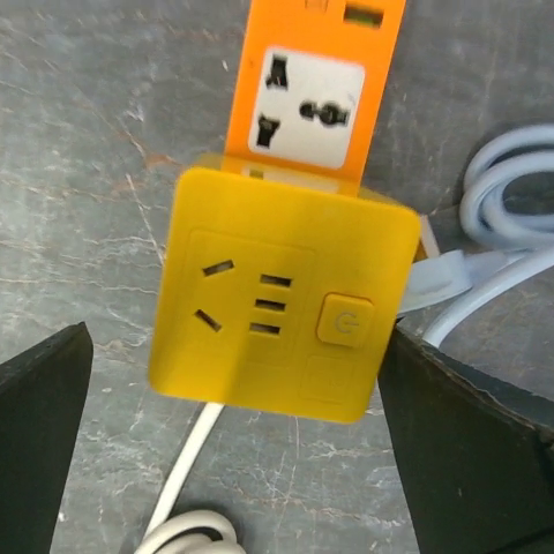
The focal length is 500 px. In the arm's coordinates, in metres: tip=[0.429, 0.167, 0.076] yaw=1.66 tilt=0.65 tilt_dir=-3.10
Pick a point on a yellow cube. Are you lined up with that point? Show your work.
Yellow cube: at (275, 313)
Where the gripper would land if it went straight down: (232, 334)
Offset right in the picture ≈ 0.010 m
Offset up in the picture ≈ 0.014 m
Picture right, in the arm's axes = (cos(yaw), sin(yaw)) = (cos(1.66), sin(1.66)) = (-0.089, 0.996)
Picture up, in the arm's axes = (-sin(yaw), cos(yaw)) = (-0.996, -0.089)
Move = offset right × picture right + offset up × picture up = 0.010 × (-0.089, 0.996) + 0.014 × (-0.996, -0.089) = (-0.015, 0.009) m
Target = tip + move = (0.429, 0.167) + (-0.015, 0.009) = (0.414, 0.176) m
Distance to move = √((-0.015)² + 0.009²) = 0.017 m
Lined up (within 0.02 m)? 0.017 < 0.02, so yes
